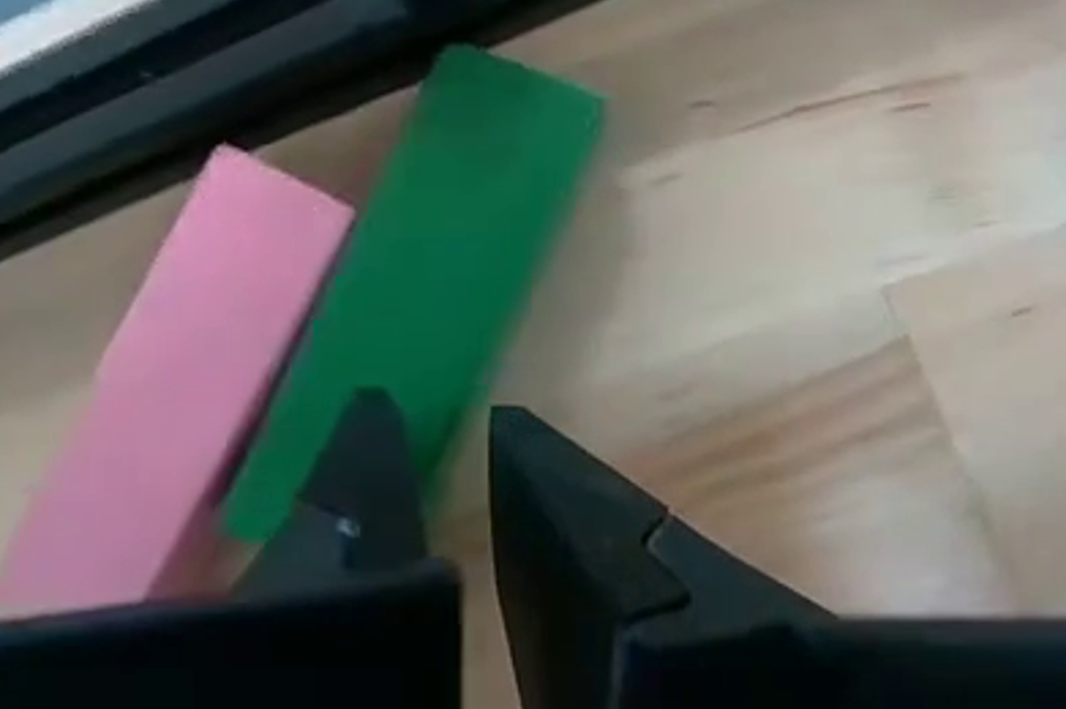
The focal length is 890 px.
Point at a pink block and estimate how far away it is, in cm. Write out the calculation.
Pixel: (170, 396)
Endpoints: (99, 368), (245, 442)
Size in pixels = √((245 − 99)² + (442 − 368)²) = 164 px
Physical size ≈ 2.4 cm
Depth = focal length × physical size ÷ size in pixels = 890 × 2.4 ÷ 164 = 13.0 cm
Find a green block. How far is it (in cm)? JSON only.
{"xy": [443, 246], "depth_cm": 11.9}
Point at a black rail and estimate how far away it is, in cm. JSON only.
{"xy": [74, 96], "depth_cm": 14.2}
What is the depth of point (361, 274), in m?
0.12
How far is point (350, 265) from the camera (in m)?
0.12
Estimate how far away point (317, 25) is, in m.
0.13
